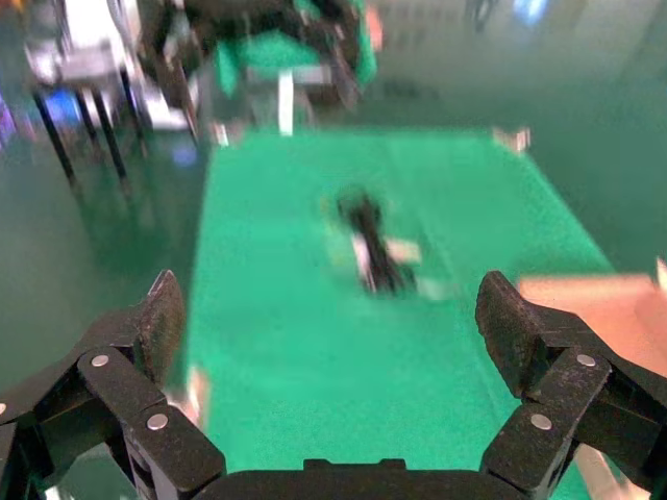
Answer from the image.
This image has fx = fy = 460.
[request] Is the point at column 583, row 478 more distant from the camera than 70 cm? Yes or no?
[reply] no
[request] Distance from camera: which is greater, the point at column 376, row 90 or the point at column 183, row 235?
[reply] point at column 376, row 90
[request] Which is farther from the spot the photo was taken from, the point at column 214, row 166 or the point at column 166, row 171?
[reply] point at column 166, row 171
[request] Find the depth of the point at column 418, row 96. In centimeters, please. Round it. Number only.
[reply] 253
[request] Please determine how far apart the point at column 183, row 235 and the point at column 166, row 171 are. In centimeters, please. Round it. Number only.
[reply] 43
[request] What is the distance between the point at column 260, row 116 and the point at column 418, row 96, measured point to point? In centimeters, please. Round it. Number only.
[reply] 88
